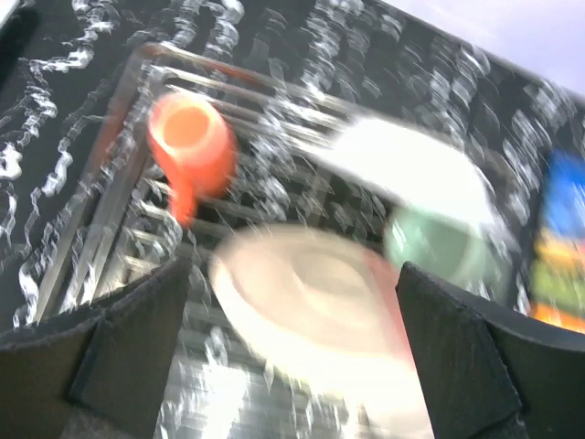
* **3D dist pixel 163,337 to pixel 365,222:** 14.5 in
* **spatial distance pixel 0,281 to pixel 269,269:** 12.3 in
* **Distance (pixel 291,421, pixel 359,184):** 11.7 in
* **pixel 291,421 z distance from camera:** 16.2 in
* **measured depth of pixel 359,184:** 18.3 in
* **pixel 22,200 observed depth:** 15.8 in
